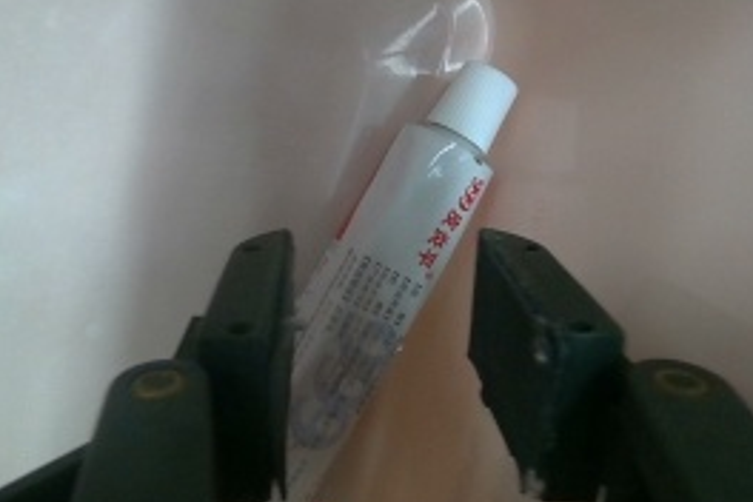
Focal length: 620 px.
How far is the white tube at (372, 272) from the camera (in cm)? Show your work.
Physical span ~ 2.4 cm
Edges: (330, 249), (425, 301)
Apparent span = sqrt((425 - 330)**2 + (301 - 249)**2) = 108 px
Distance = focal length * physical span / apparent span = 620 * 2.4 / 108 = 13.8 cm
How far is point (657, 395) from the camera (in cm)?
6.6
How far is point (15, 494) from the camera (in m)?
0.060
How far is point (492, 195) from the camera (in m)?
0.143
